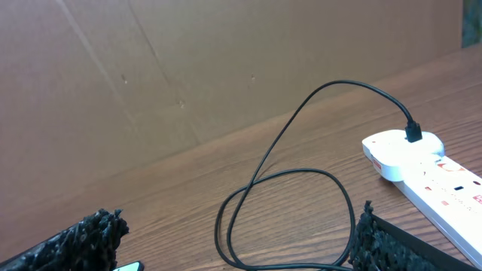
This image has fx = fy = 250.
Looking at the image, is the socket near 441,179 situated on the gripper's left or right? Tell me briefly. Right, judging by the image.
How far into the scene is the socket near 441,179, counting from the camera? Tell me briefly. Approximately 26.0 cm.
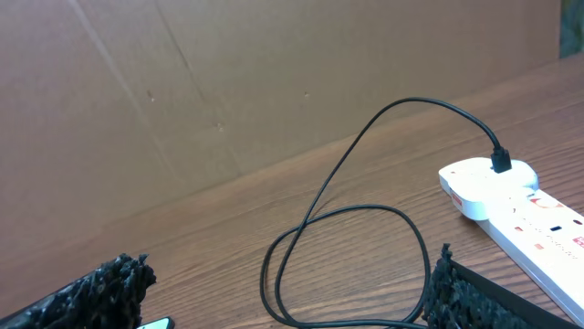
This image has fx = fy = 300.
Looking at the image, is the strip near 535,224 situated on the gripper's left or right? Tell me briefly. Right, judging by the image.
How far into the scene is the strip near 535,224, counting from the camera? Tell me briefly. Approximately 25.5 cm.
